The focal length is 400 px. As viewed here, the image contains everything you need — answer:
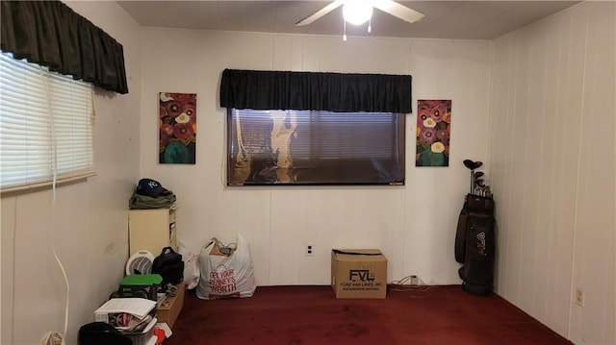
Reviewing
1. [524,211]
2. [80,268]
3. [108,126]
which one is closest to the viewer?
[80,268]

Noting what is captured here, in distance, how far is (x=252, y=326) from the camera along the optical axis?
3.09 meters

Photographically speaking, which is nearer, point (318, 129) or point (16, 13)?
point (16, 13)

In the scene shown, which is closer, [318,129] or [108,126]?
[108,126]

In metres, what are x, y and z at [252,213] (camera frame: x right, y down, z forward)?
(-0.54, 0.41, 3.88)

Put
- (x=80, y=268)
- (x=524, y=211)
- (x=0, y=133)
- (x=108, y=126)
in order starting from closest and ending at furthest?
(x=0, y=133)
(x=80, y=268)
(x=108, y=126)
(x=524, y=211)

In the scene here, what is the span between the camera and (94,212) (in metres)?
2.67

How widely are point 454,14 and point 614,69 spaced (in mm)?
1199

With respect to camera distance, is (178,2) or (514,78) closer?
(178,2)

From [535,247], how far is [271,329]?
226 cm

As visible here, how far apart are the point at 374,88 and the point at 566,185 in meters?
1.81

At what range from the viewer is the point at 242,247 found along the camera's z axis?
12.2ft

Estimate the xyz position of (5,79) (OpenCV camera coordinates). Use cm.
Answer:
(-132, -41, 174)

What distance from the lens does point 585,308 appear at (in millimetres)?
2787

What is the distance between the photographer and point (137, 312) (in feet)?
8.17

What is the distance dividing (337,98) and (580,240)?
7.47 feet

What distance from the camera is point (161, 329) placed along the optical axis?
2.74m

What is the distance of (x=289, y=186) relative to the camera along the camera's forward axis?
390 cm

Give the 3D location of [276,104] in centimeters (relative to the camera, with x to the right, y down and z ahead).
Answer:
(-30, -64, 374)

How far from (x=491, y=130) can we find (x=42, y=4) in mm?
3757

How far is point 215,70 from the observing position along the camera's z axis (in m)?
3.76

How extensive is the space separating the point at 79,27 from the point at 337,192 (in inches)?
100

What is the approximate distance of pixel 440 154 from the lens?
4016 millimetres
